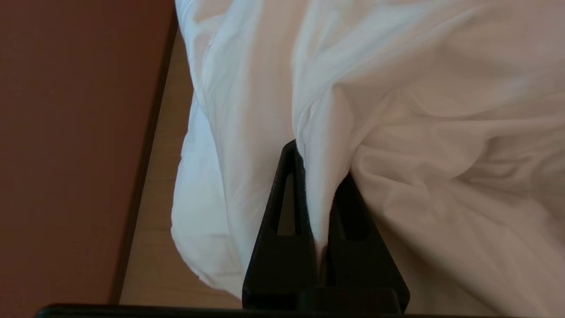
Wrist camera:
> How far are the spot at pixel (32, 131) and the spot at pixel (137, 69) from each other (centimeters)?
48.3
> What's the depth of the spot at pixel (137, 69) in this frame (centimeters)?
120.1
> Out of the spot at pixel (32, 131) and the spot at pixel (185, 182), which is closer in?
spot at pixel (185, 182)
